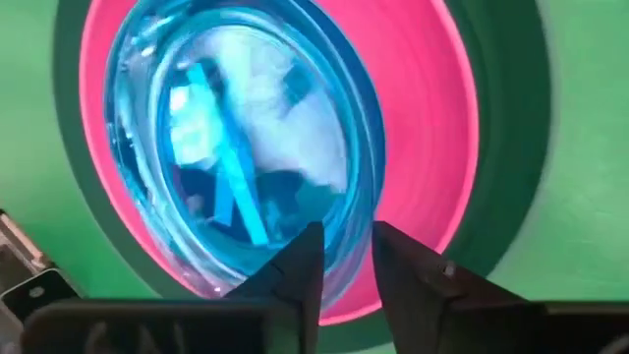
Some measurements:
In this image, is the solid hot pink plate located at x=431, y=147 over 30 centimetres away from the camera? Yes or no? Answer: no
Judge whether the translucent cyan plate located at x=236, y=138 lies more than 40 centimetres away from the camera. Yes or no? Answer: no
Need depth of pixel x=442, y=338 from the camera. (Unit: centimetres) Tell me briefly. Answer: I'd estimate 6.0 centimetres.
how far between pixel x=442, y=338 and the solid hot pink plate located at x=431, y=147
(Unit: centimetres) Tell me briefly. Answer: roughly 8.8 centimetres
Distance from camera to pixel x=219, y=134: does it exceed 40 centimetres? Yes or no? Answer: no
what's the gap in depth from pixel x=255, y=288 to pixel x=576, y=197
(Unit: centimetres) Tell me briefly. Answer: Pixel x=576, y=197 is 8.9 centimetres farther back.
